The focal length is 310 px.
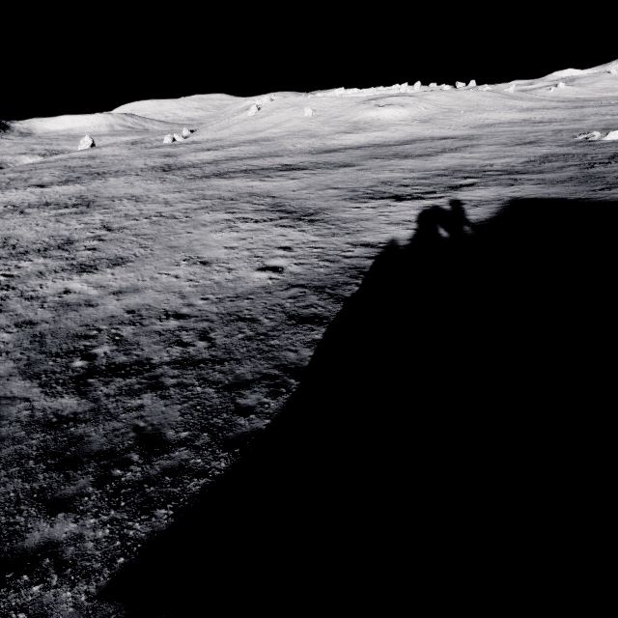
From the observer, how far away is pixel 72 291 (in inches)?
668

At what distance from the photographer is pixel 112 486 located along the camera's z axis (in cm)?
659

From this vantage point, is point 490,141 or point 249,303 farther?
point 490,141

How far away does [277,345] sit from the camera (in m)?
10.6

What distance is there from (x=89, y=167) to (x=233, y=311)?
76167mm

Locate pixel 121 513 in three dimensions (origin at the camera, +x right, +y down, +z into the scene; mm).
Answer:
(-3642, 3960, 5992)

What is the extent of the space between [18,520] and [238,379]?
5.24 m

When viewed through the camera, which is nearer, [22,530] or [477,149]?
[22,530]

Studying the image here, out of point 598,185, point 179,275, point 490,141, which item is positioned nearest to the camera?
point 179,275

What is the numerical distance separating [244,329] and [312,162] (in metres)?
43.2

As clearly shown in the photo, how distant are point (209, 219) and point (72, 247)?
10.2 m

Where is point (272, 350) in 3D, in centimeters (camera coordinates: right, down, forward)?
(-122, 138, 1038)

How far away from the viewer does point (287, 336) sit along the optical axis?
11.0 meters

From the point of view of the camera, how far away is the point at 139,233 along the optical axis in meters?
24.8

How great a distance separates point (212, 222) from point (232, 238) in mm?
5007

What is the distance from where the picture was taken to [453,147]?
163 feet

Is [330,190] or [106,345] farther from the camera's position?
[330,190]

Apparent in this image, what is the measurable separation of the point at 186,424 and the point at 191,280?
10448 millimetres

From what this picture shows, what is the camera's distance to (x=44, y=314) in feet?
49.2

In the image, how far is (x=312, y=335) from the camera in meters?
10.8

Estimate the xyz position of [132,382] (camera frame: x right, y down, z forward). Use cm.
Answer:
(-572, 240, 1002)

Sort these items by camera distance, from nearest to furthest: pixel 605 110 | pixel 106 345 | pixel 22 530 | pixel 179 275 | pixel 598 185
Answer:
1. pixel 22 530
2. pixel 106 345
3. pixel 179 275
4. pixel 598 185
5. pixel 605 110

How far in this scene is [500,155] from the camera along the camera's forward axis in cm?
4003
